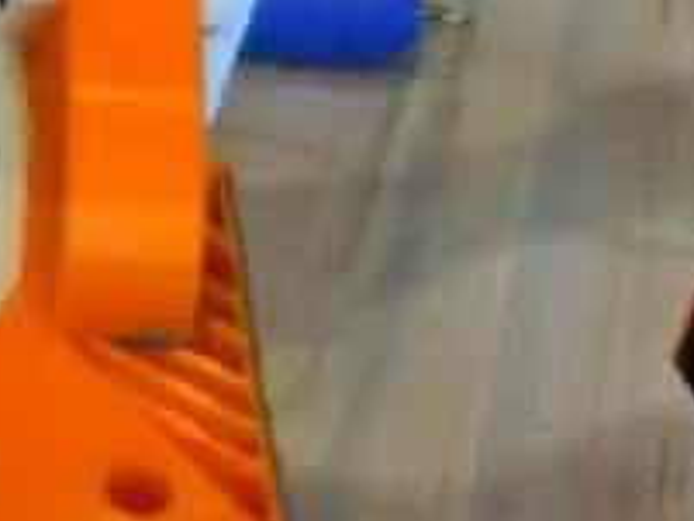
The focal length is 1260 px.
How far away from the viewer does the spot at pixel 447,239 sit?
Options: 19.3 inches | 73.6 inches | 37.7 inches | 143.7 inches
19.3 inches

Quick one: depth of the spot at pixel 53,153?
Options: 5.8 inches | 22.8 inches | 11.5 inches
5.8 inches

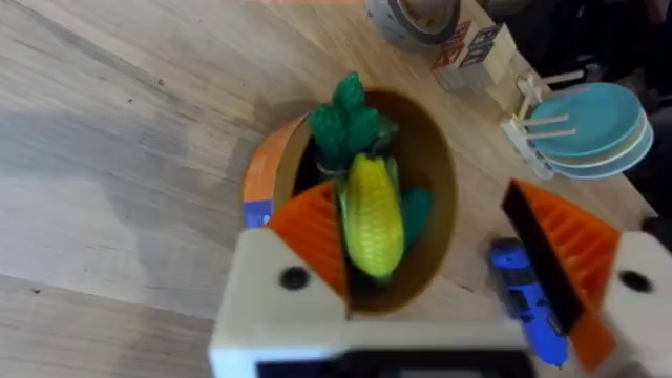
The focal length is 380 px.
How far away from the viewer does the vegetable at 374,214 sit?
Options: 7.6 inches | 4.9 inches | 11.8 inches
7.6 inches

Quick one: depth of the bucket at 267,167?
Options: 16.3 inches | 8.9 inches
8.9 inches

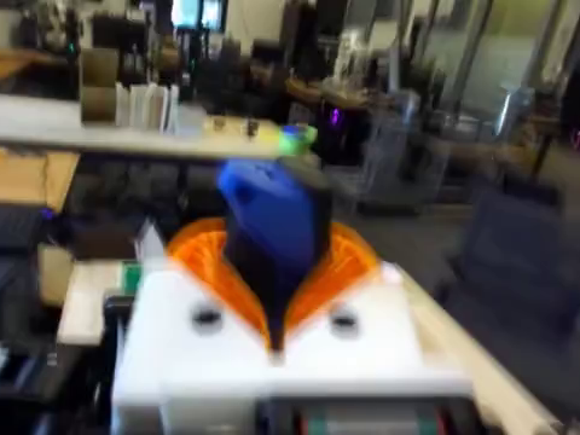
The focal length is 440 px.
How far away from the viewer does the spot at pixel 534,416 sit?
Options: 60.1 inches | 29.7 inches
29.7 inches

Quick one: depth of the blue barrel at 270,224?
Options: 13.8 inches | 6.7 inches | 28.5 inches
6.7 inches

